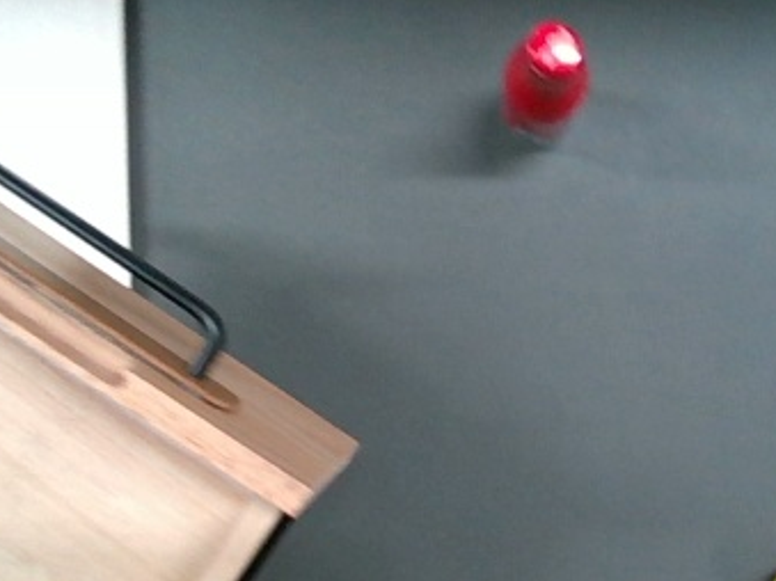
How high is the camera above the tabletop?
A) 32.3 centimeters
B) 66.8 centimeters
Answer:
B
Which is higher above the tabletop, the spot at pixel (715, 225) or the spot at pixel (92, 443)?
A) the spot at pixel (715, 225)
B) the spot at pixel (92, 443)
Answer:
B
